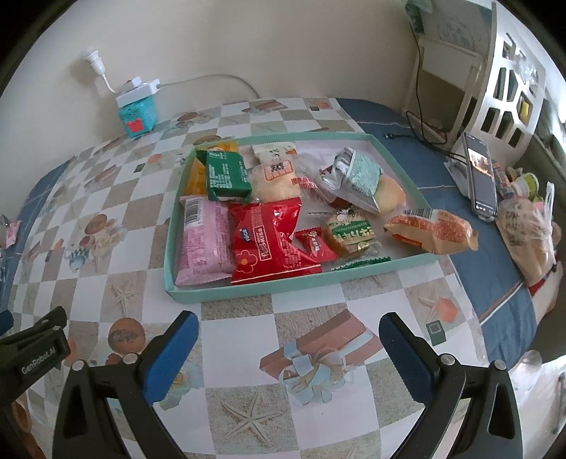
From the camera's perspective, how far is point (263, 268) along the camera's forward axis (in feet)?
0.57

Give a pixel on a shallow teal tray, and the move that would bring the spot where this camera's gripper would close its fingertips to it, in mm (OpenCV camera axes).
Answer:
(283, 288), offset (-4, -3, 56)

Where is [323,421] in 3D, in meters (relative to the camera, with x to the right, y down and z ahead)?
(0.028, 0.135, 0.129)

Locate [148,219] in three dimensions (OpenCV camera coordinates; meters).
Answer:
(-0.182, -0.040, 0.244)

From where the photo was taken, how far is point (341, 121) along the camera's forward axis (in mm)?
392

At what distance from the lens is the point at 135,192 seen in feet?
0.90

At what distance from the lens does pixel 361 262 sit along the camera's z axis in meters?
0.20

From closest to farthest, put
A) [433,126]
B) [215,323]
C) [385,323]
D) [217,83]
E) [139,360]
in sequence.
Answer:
[139,360]
[385,323]
[215,323]
[217,83]
[433,126]

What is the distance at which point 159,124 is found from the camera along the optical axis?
1.361ft

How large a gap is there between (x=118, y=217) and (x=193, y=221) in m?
0.17

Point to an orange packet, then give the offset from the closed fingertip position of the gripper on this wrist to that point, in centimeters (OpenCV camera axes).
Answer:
(432, 230), offset (13.9, -5.5, 4.7)

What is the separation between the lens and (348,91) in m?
0.48

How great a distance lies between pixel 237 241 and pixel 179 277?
65 millimetres

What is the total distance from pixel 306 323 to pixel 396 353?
10.8 cm

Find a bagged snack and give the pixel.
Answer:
(527, 233)

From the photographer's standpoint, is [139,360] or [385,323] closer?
[139,360]

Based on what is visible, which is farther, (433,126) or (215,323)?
(433,126)

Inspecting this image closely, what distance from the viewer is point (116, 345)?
15.5 cm

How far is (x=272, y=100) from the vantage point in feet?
1.45

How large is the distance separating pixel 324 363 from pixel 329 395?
0.03 metres

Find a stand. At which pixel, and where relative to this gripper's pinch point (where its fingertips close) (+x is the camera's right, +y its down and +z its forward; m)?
[461, 178], offset (0.342, -0.175, 0.178)
